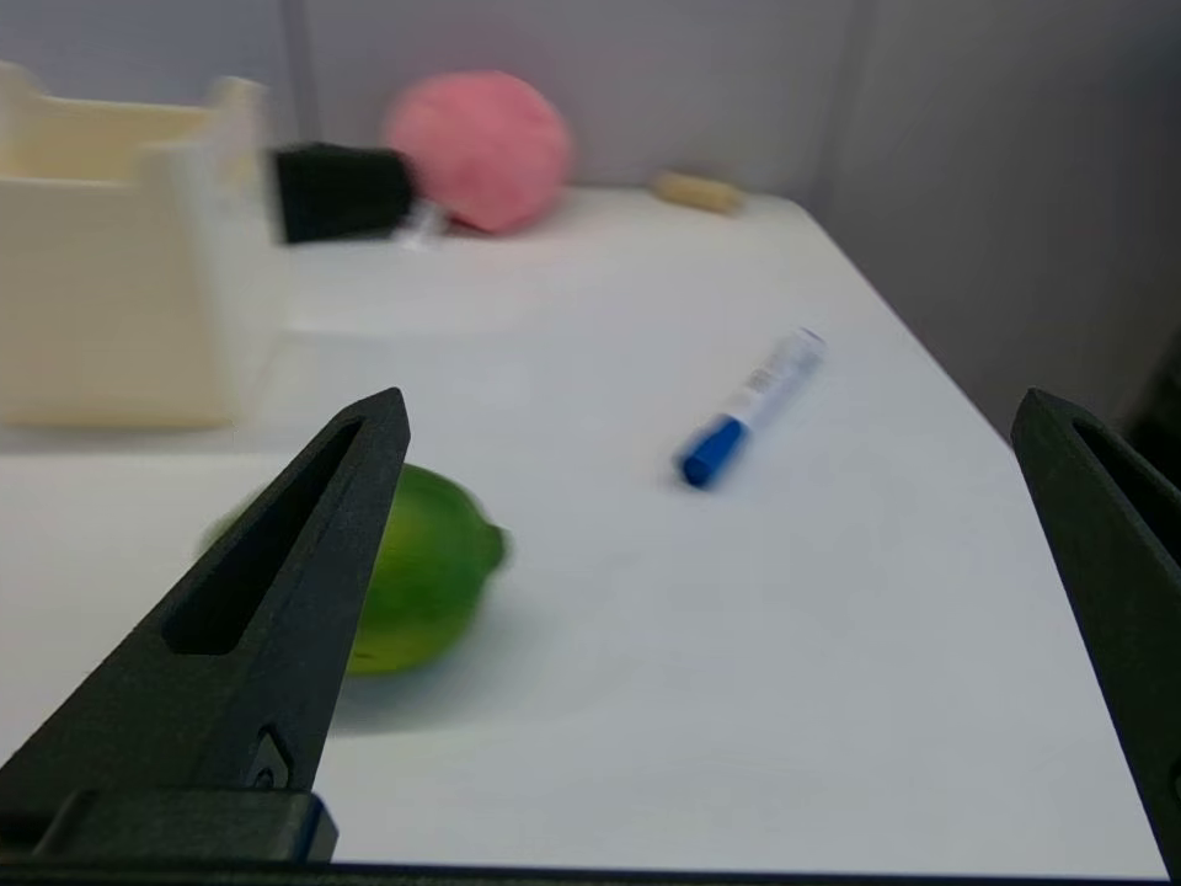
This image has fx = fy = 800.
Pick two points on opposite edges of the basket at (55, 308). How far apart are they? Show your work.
True size ≈ 13.9 cm
Edges: (59, 427), (67, 99)
Size in the image = √((67 - 59)² + (427 - 99)²) = 328 px
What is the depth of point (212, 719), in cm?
7.0
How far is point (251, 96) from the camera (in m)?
0.327
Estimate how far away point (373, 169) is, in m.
0.505
